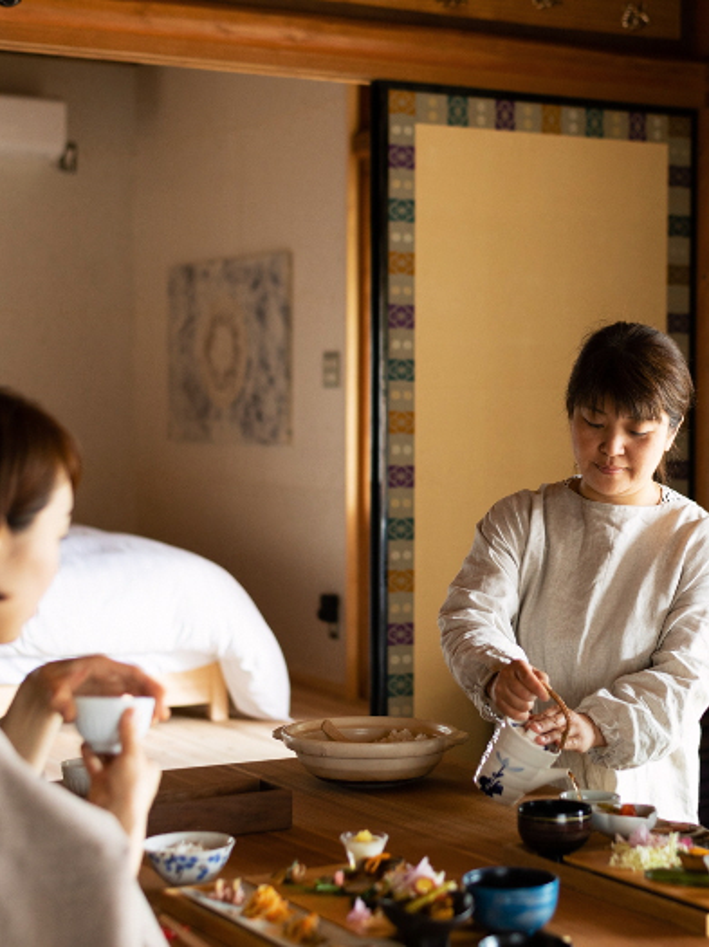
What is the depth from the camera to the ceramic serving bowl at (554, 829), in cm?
182.7
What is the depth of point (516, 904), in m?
1.526
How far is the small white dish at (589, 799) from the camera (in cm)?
199.9
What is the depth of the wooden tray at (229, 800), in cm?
202.1
